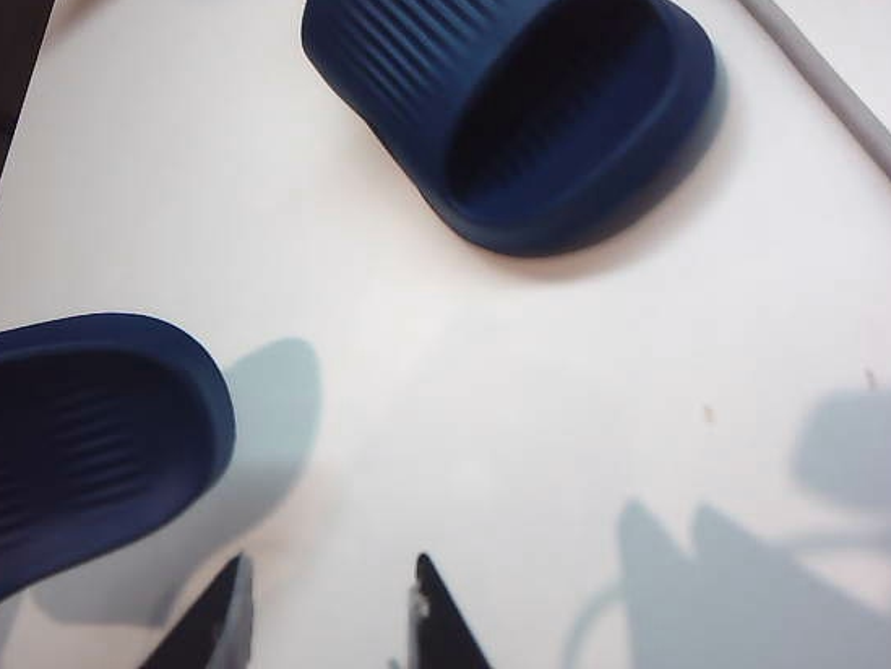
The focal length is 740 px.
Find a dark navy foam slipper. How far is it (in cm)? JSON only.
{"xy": [41, 445], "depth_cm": 25.3}
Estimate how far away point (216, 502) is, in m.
0.364
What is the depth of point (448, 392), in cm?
28.5
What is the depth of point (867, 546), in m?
0.180
